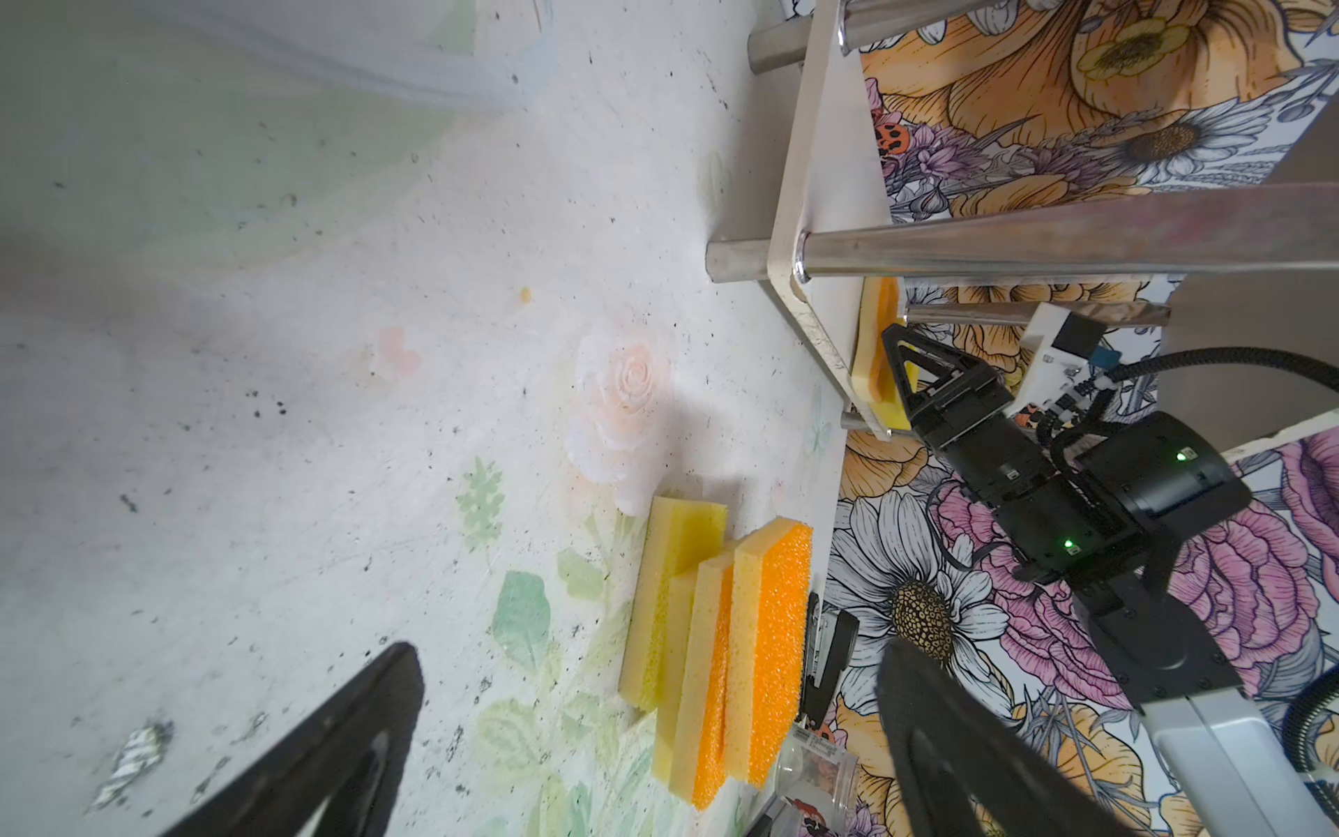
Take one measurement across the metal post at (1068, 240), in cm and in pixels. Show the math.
True size ≈ 3.0 cm
Edge pixels: (1067, 205), (1070, 274)
Apparent size = √((1070 - 1067)² + (274 - 205)²) = 69 px
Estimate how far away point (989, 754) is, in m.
0.07
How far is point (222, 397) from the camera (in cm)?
12.2
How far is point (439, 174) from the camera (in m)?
0.16
